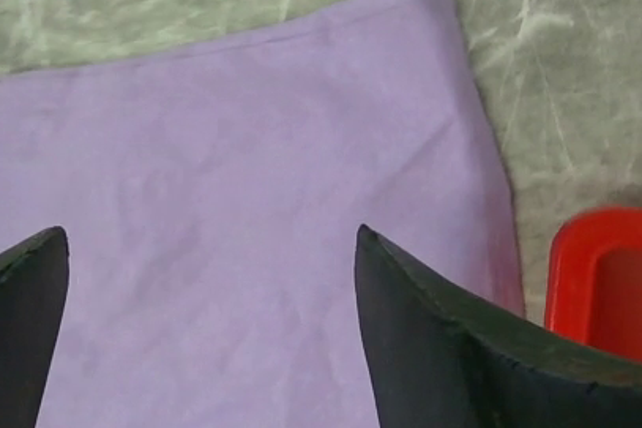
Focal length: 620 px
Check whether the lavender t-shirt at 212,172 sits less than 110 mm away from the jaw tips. Nope.
